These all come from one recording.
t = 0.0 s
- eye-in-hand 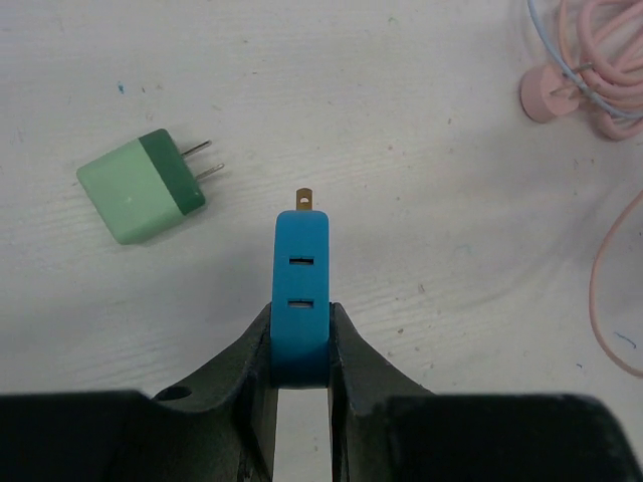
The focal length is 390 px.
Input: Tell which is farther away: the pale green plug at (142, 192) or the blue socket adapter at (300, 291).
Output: The pale green plug.
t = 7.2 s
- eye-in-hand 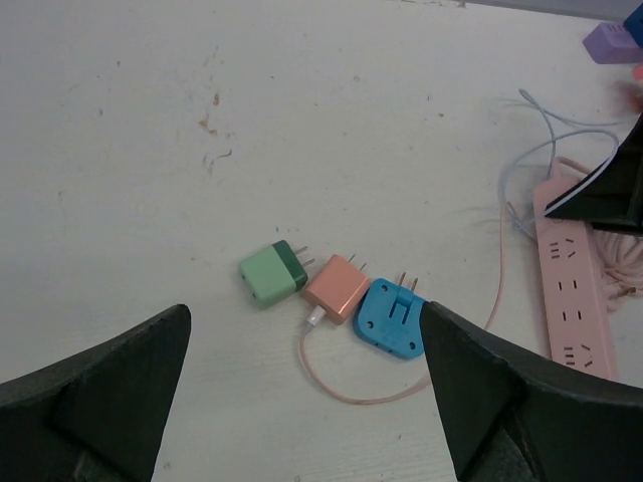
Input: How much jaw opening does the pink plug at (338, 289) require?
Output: Approximately 41 mm.
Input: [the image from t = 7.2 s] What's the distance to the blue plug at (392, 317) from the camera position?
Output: I'd estimate 331 mm.
